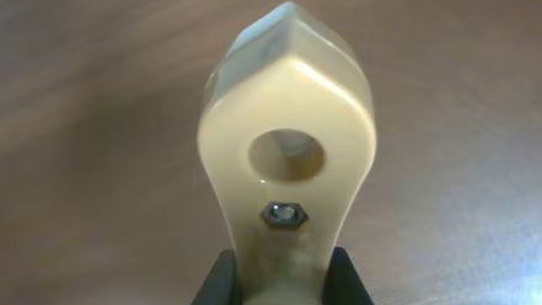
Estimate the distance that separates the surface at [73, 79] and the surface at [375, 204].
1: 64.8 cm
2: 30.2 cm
2
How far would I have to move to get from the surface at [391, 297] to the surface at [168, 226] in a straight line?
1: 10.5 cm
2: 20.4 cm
2
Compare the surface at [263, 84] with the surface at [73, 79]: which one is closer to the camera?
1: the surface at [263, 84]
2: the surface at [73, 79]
1
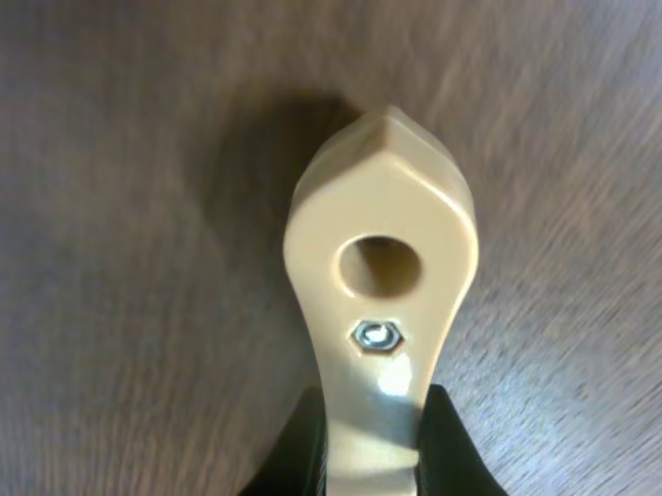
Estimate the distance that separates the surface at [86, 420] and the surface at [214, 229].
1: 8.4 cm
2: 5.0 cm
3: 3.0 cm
1
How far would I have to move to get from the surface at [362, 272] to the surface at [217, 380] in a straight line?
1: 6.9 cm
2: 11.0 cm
1
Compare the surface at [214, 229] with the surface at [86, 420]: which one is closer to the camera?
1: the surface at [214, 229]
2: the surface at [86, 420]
1
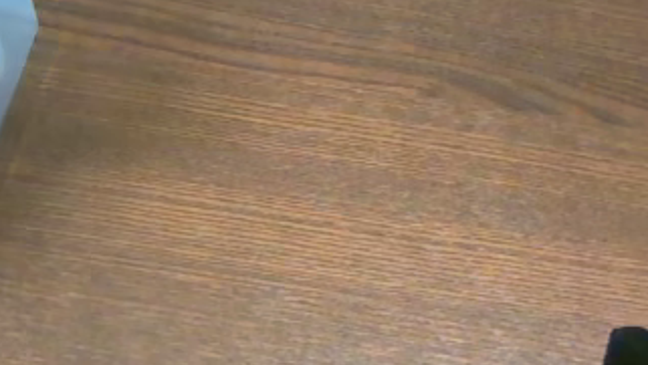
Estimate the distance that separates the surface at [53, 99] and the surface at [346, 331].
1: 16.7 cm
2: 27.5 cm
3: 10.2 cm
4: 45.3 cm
1
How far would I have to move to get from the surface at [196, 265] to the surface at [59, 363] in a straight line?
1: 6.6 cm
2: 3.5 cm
1
